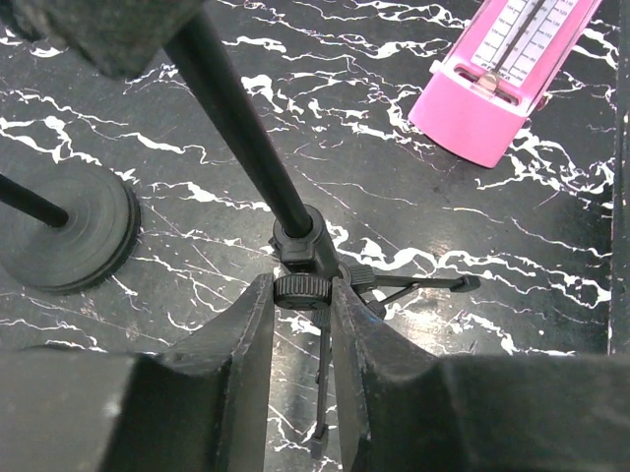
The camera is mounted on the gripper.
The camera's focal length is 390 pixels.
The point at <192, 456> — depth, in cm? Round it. 5 cm
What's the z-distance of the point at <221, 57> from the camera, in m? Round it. 0.07 m
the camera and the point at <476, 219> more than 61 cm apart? no
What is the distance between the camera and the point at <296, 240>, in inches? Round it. 5 in
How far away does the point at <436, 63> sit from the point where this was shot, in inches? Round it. 15 in
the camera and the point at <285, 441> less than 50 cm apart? yes
